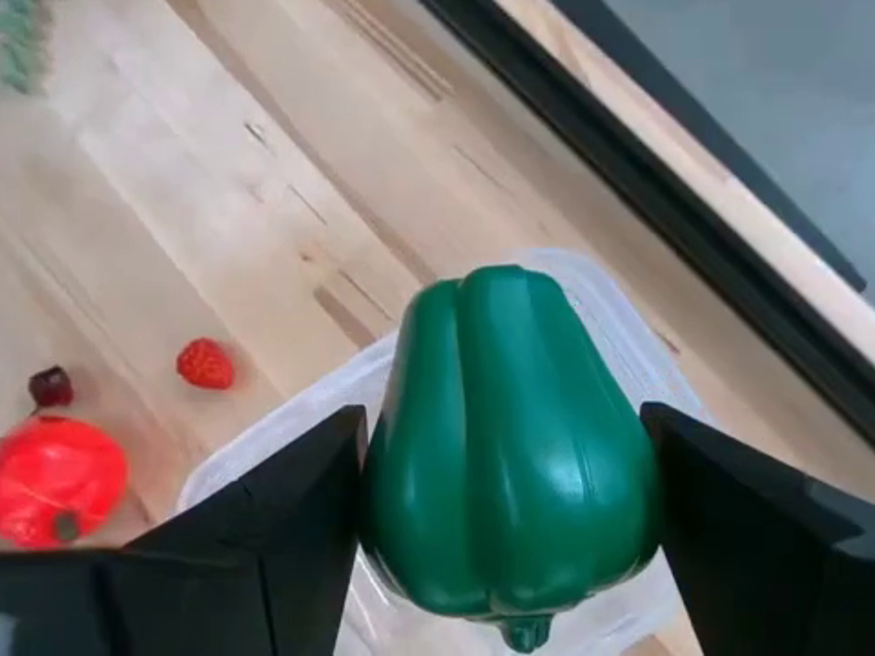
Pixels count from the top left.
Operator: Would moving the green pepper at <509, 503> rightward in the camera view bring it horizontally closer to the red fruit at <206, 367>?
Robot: No
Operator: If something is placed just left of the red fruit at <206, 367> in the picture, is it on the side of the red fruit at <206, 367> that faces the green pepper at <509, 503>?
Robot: No
